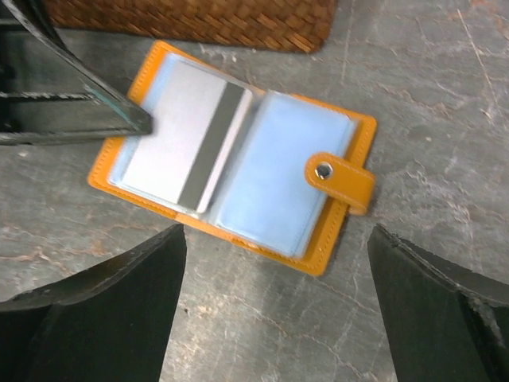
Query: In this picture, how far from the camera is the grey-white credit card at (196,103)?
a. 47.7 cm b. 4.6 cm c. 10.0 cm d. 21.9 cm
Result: d. 21.9 cm
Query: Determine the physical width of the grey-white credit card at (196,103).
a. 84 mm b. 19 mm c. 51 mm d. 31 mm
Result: c. 51 mm
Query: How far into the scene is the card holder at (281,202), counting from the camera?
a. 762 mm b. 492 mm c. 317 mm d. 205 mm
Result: d. 205 mm
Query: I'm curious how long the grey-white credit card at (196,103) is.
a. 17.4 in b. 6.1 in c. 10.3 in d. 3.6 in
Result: d. 3.6 in
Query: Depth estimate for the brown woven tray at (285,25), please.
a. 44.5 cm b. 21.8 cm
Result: b. 21.8 cm
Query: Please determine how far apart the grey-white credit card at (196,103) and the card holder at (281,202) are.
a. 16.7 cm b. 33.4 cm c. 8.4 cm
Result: c. 8.4 cm
